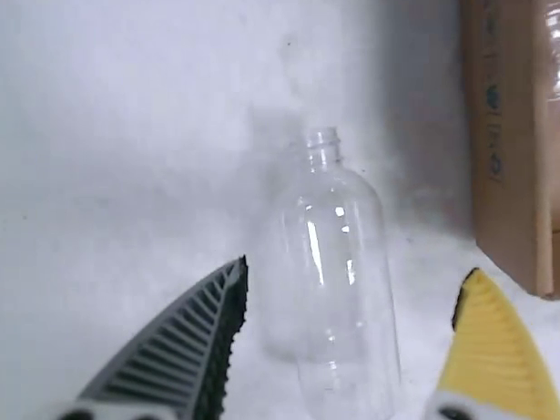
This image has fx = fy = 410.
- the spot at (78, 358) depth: 20.7 centimeters
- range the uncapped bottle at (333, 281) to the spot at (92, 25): 14.7 centimeters
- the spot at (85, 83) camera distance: 17.6 centimeters
